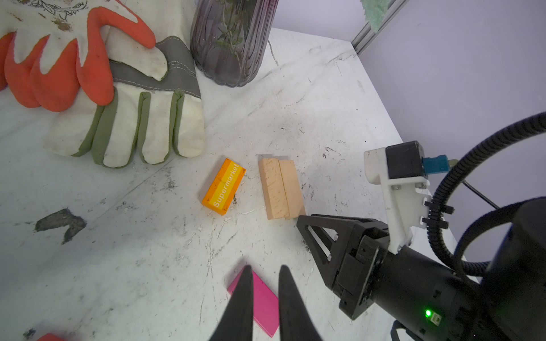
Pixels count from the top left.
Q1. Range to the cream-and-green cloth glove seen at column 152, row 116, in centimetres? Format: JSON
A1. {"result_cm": 21.8}

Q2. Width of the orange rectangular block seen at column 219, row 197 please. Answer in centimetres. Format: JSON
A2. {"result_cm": 2.8}

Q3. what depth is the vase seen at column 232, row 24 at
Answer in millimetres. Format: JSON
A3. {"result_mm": 224}

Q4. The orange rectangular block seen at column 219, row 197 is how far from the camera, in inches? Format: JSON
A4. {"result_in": 8.5}

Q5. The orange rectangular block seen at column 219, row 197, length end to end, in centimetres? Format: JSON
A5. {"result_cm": 5.9}

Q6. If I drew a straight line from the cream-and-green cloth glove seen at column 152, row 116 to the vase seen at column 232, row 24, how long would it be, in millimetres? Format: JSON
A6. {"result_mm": 136}

